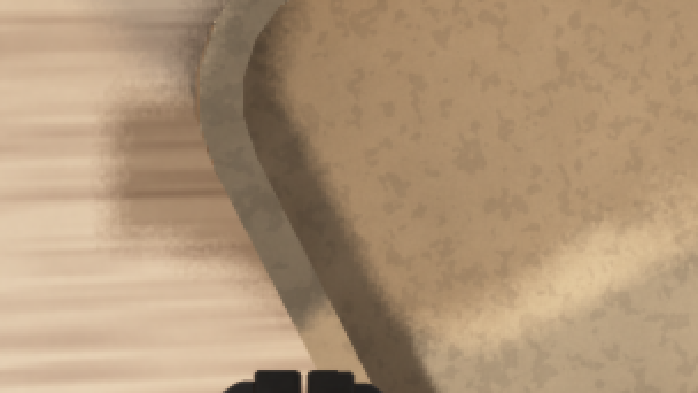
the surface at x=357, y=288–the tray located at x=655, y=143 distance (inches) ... 2.5
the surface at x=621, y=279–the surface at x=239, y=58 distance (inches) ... 3.6
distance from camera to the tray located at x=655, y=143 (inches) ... 8.8
